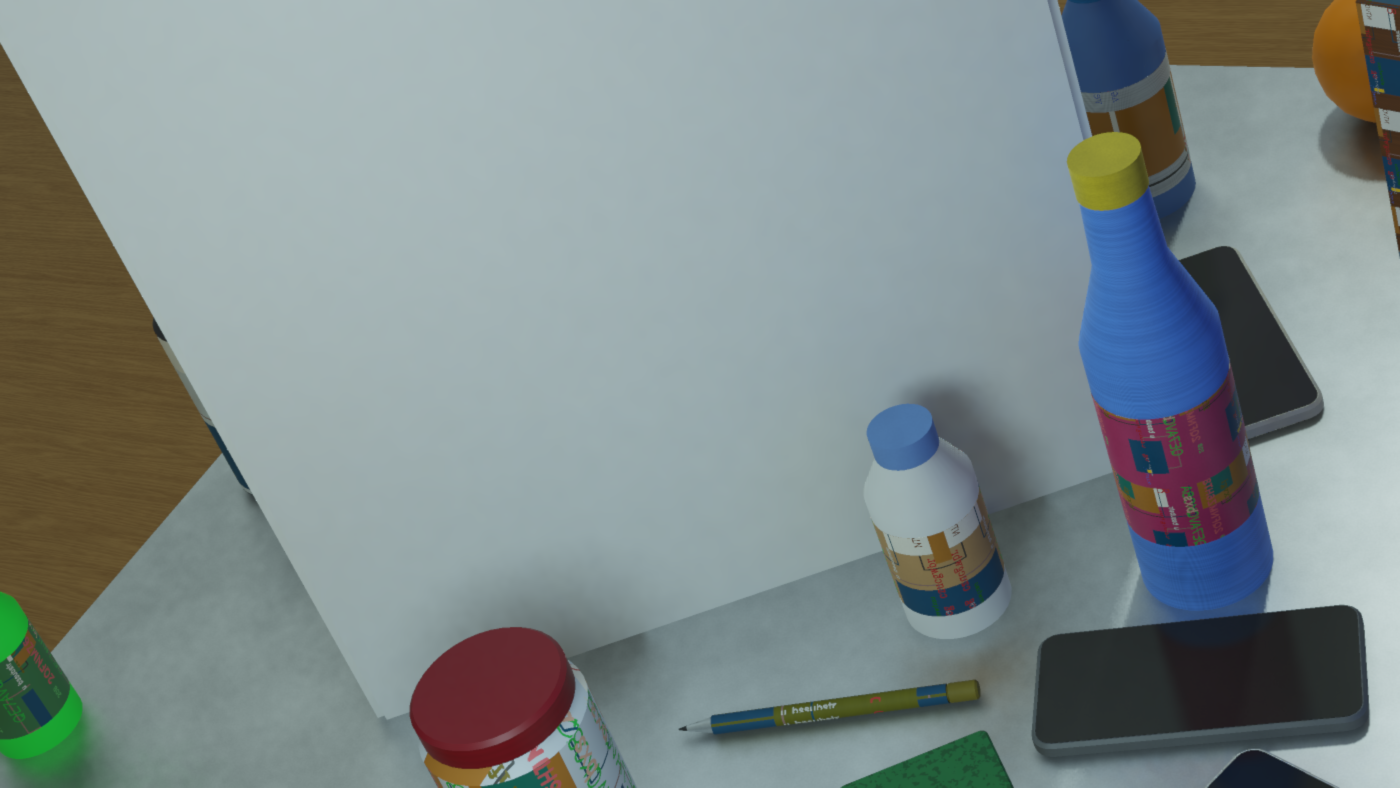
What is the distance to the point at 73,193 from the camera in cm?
348.4

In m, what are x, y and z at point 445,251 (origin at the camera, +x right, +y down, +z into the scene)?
(-0.110, -0.061, 1.076)

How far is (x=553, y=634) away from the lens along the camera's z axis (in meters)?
1.21

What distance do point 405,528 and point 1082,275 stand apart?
0.33m

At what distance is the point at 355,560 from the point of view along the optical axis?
116.6 cm

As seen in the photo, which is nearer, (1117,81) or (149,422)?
(1117,81)

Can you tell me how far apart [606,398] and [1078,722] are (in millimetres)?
255

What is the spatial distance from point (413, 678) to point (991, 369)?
31.8 cm

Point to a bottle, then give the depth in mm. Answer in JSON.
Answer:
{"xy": [933, 526], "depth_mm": 1106}

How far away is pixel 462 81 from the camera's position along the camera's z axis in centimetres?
103.0

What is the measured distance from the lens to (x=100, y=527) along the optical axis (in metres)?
2.84

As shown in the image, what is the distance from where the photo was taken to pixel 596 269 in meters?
1.09

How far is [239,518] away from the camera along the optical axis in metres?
1.39

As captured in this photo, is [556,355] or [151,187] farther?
[556,355]

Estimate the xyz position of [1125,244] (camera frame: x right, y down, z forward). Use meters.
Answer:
(0.172, -0.060, 1.009)

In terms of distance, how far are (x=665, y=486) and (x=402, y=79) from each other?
0.25 m

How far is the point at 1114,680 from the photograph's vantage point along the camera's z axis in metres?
1.09

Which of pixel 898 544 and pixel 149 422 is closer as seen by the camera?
pixel 898 544
